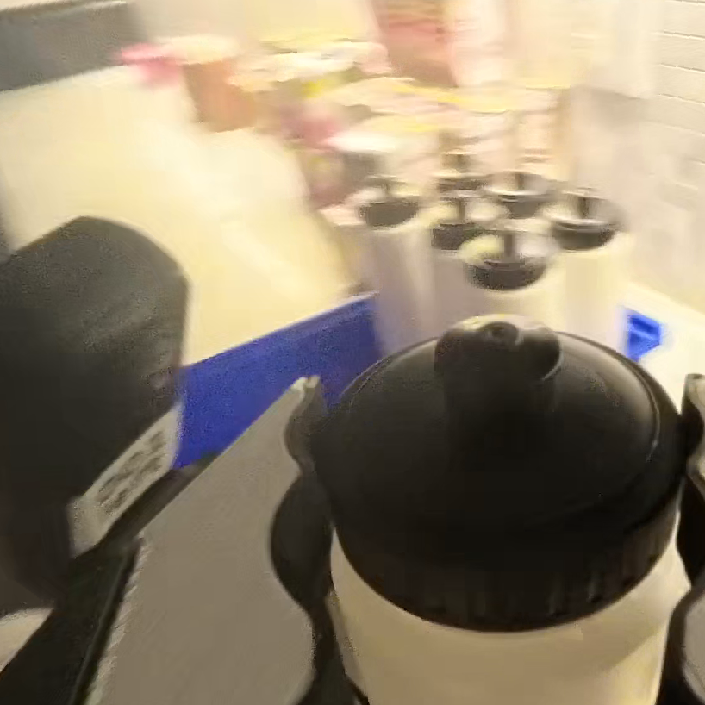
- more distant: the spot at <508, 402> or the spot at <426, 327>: The spot at <426, 327>
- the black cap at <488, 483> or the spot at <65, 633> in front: The spot at <65, 633>
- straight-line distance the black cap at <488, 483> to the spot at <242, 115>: 1.78 meters
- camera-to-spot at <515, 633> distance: 0.11 meters
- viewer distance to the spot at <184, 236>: 1.28 meters
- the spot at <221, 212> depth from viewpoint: 1.34 meters
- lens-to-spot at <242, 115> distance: 1.78 meters
